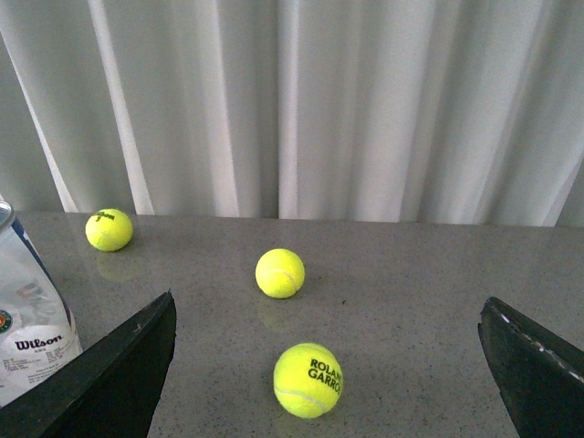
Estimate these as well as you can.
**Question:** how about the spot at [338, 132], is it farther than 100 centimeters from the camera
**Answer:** No

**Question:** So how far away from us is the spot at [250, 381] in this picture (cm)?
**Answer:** 38.7 centimeters

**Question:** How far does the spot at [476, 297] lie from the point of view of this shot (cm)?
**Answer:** 51.8 centimeters

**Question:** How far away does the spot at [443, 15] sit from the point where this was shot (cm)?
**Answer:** 54.2 centimeters

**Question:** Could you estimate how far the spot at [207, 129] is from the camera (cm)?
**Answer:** 63.2 centimeters

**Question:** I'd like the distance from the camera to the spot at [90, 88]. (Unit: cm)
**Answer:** 60.9 centimeters

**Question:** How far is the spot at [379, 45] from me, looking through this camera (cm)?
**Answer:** 56.6 centimeters

